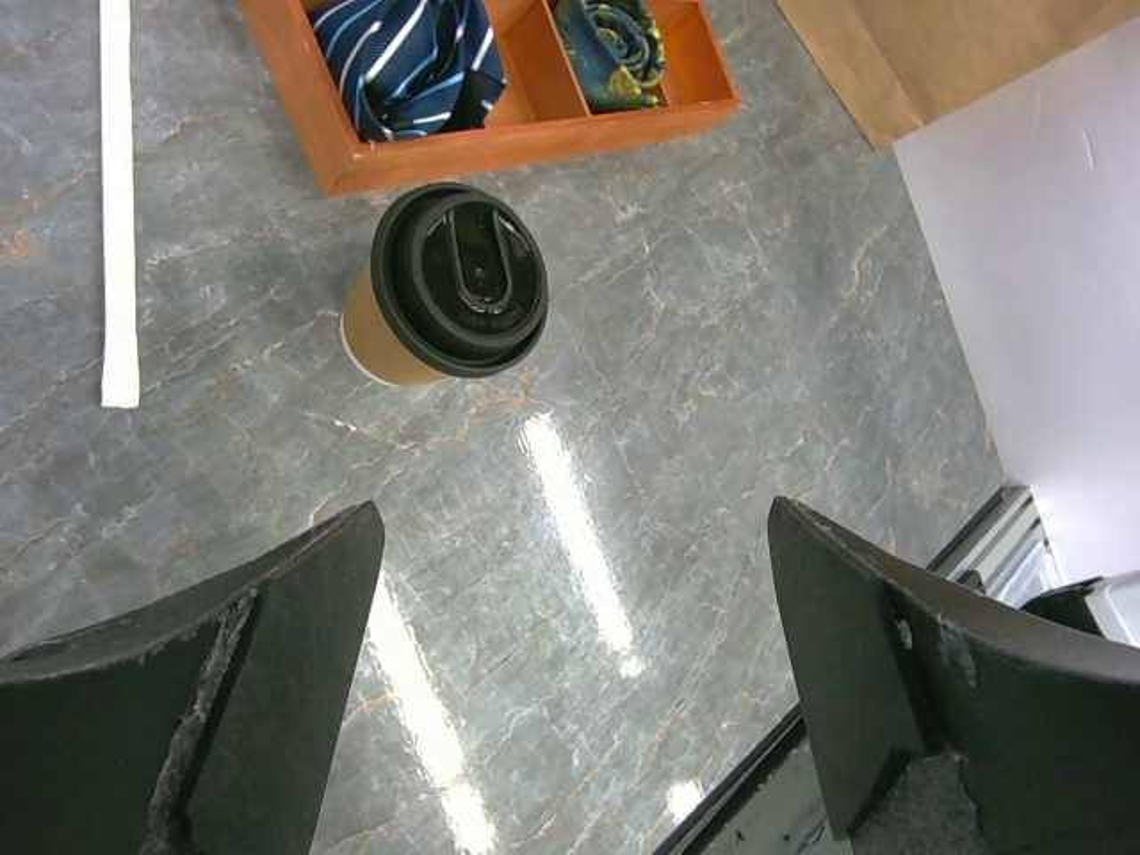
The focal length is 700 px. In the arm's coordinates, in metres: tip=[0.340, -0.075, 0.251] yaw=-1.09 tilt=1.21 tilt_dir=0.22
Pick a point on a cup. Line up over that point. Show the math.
Cup: at (449, 301)
Going straight down, the gripper lands at: (300, 570)
Offset right in the picture ≈ 0.028 m
Offset up in the picture ≈ 0.110 m
Picture right, in the arm's axes = (cos(yaw), sin(yaw)) = (cos(-1.09), sin(-1.09)) = (0.462, -0.887)
Picture up, in the arm's axes = (-sin(yaw), cos(yaw)) = (0.887, 0.462)
Move = offset right × picture right + offset up × picture up = 0.028 × (0.462, -0.887) + 0.110 × (0.887, 0.462) = (0.111, 0.026) m
Target = tip + move = (0.340, -0.075) + (0.111, 0.026) = (0.451, -0.049) m
Length of the move = √(0.111² + 0.026²) = 0.114 m
Lined up before moving (within 0.02 m)? 0.114 ≥ 0.02, so no
